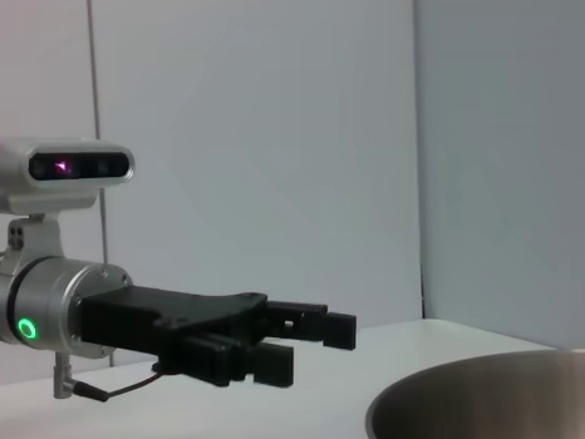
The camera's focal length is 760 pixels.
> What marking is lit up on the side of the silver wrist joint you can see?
There is a glowing green ring on it.
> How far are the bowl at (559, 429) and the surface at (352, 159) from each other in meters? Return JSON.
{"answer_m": 0.60}
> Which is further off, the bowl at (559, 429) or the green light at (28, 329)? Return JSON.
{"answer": "green light"}
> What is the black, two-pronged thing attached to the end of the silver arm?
It is a robot gripper.
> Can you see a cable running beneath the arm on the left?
Yes, a thin cable with a dark connector hangs beneath the arm.
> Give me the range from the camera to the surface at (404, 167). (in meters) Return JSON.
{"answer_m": 0.99}
